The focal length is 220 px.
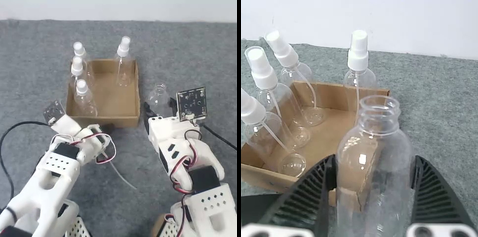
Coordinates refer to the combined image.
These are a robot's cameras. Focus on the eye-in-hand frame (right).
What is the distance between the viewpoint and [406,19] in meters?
0.426

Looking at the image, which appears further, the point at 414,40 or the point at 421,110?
the point at 414,40

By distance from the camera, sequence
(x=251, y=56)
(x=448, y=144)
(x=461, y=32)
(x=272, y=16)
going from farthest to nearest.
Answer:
(x=272, y=16), (x=461, y=32), (x=448, y=144), (x=251, y=56)

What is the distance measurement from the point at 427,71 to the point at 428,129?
13.2 centimetres

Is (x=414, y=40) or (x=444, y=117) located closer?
(x=444, y=117)

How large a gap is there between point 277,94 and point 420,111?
0.205m

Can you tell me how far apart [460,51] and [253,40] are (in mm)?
500

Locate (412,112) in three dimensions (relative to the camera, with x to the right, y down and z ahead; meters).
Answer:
(0.082, -0.009, 0.342)

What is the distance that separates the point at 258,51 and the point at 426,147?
9.22 inches

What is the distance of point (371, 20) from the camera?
1.481 ft

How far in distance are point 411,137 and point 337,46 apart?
1.000 ft

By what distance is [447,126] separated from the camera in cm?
31.8

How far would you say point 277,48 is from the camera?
0.827ft

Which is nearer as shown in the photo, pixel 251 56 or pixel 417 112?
pixel 251 56

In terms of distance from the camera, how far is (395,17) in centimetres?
42.8

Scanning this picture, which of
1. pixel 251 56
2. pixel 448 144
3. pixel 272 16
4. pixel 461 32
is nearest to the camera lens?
pixel 251 56

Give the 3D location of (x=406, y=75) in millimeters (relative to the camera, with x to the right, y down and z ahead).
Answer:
(85, -79, 402)

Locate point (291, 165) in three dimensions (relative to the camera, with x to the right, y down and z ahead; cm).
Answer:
(-9.3, 6.5, 31.4)

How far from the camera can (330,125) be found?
0.342 m

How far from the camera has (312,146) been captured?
1.058 feet

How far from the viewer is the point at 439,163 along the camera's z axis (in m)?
0.282

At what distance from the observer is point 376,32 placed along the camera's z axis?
0.468m

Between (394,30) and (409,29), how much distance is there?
1.20 inches
